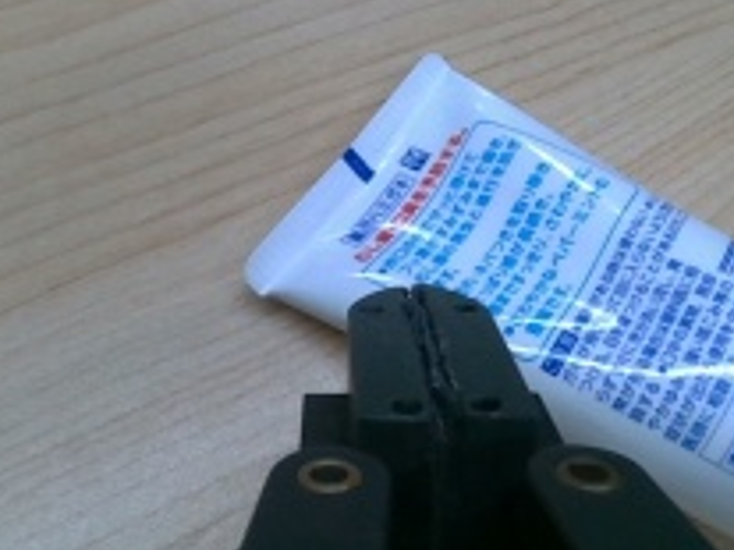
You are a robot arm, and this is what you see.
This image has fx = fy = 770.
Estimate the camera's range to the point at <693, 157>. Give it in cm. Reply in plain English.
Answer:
The point at <693, 157> appears at a camera distance of 16.7 centimeters.
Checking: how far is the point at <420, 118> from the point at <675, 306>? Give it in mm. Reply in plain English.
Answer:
The point at <420, 118> and the point at <675, 306> sit about 57 millimeters from each other.
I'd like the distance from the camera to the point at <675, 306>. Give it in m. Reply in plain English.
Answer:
Measured from the camera, the point at <675, 306> is 0.136 meters away.
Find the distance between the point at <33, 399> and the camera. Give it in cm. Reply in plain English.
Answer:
The depth of the point at <33, 399> is 12.4 centimeters.
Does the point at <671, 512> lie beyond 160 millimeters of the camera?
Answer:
no
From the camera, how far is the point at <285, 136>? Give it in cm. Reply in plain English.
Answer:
The estimated depth of the point at <285, 136> from the camera is 15.4 centimeters.
